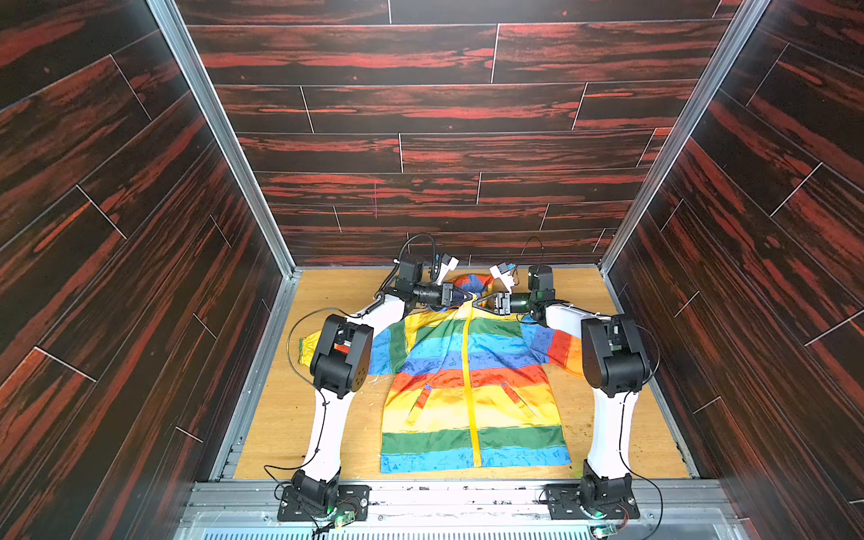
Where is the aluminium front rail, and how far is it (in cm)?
(210, 510), 74.4 cm
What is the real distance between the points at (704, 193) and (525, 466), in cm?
79.6
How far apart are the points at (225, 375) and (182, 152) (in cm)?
55.7
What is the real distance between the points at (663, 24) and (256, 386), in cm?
133.0
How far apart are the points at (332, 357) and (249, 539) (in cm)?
47.1
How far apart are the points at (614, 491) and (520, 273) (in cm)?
53.1
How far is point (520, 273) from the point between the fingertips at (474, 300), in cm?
14.5
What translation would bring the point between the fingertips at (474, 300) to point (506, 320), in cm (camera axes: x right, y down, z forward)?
11.1, 6.3, 10.3
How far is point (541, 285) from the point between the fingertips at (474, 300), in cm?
18.0
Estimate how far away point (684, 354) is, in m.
0.86
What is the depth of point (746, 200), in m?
0.69
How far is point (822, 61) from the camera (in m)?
0.56
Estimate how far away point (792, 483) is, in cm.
62.0
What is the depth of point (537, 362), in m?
0.96
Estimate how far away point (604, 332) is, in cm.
59.7
